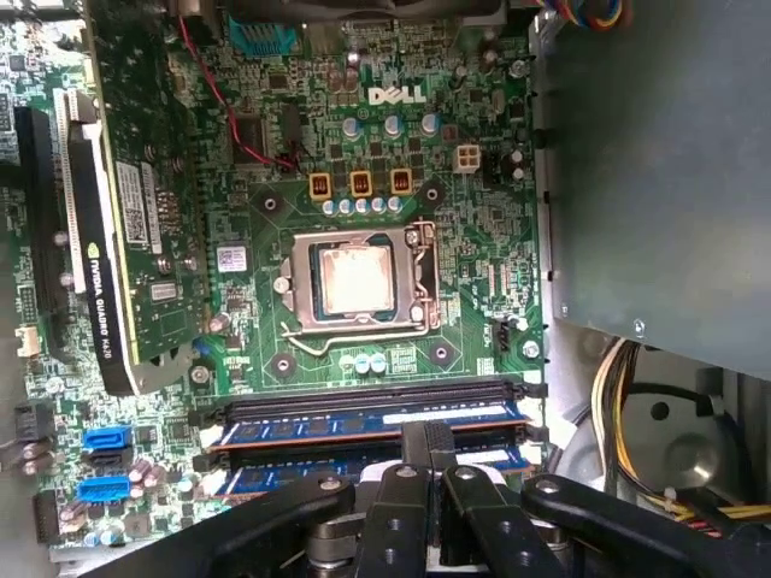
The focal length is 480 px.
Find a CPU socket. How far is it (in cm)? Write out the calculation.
Position in the image: (368, 279)
Endpoints: (282, 297), (438, 281)
Size in pixels = sqrt((438 - 282)^2 + (297 - 281)^2) = 157 px
Real size ≈ 7.3 cm
Depth = focal length * real size / size in pixels = 480 * 7.3 / 157 = 22.3 cm
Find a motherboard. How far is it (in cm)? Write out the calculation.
Position in the image: (301, 228)
Endpoints: (13, 275), (537, 268)
Size in pixels = sqrt((537 - 13)^2 + (275 - 268)^2) = 524 px
Real size ≈ 24.4 cm
Depth = focal length * real size / size in pixels = 480 * 24.4 / 524 = 22.4 cm
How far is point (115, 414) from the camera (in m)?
0.22
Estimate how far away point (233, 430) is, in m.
0.21
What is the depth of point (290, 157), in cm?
21.8
